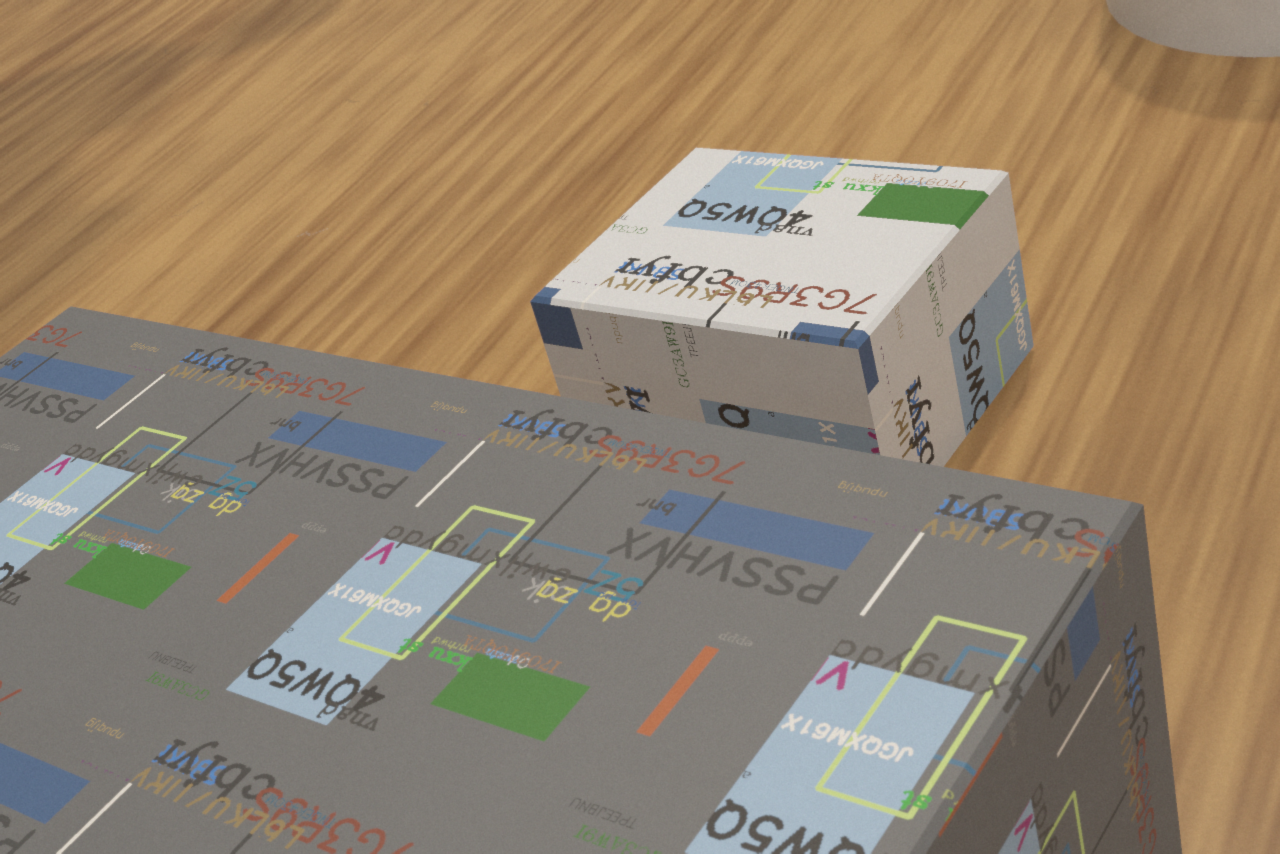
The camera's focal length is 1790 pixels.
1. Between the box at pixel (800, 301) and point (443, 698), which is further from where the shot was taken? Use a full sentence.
Given point (443, 698) and the box at pixel (800, 301), the farther one from the lens is the box at pixel (800, 301).
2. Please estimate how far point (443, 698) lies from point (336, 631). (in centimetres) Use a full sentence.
Taking depth into account, point (443, 698) and point (336, 631) are 1.9 centimetres apart.
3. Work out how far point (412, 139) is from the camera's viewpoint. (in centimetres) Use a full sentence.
The camera is separated from point (412, 139) by 45.4 centimetres.
